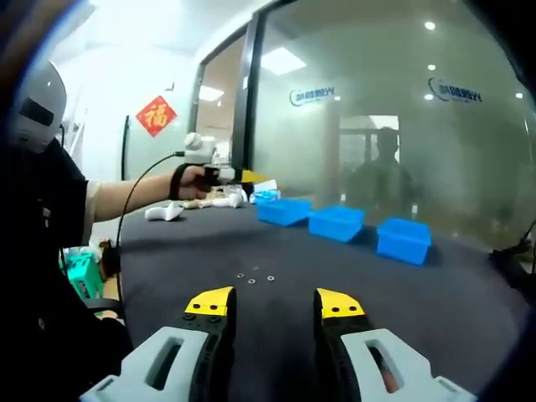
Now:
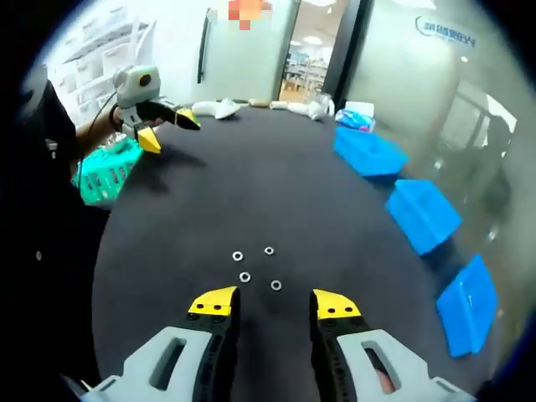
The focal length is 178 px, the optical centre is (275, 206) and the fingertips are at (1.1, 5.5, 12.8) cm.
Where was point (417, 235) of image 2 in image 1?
[339, 233]
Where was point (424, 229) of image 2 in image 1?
[343, 227]
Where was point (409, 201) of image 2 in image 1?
[323, 218]
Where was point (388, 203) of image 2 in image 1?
[309, 228]
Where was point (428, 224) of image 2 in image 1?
[344, 222]
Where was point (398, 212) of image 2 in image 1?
[319, 229]
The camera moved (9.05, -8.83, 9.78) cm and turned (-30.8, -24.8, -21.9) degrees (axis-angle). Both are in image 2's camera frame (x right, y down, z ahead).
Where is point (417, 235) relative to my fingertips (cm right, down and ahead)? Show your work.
In image 1: (339, 233)
Lens distortion: too large to triangulate
Estimated depth ≈ 20.0 cm
Right of the camera ≈ 21.1 cm
Down from the camera ≈ 4.3 cm
Offset = (right, down, depth) - fingertips = (21.1, 4.3, 20.0) - (1.1, 5.5, 12.8) = (20.0, -1.2, 7.2) cm
Between the fingers? no
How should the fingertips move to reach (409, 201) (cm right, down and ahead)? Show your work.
In image 1: (323, 218)
Lens distortion: large, but it has little effect on this depth
Corrected for the turn = (323, 218) rotated by (30.8, 24.8, 21.9) degrees = (444, 150)
Shift in y = 150 - 201 = -51 px
Pixels from centre = 150 - 206 = -56 px
Depth = (focal length × move down - pixels from centre × move ahead) / shift = (178 × (-8.83) - (-56) × 9.78) / (-51) = (-1571.74 - (-547.68)) / (-51) = -1024.06 / (-51) = 20.1 cm
Right of the camera ≈ 19.2 cm
Down from the camera ≈ -0.7 cm
Offset = (right, down, depth) - fingertips = (19.2, -0.7, 20.1) - (1.1, 5.5, 12.8) = (18.1, -6.2, 7.3) cm
Between the fingers? no
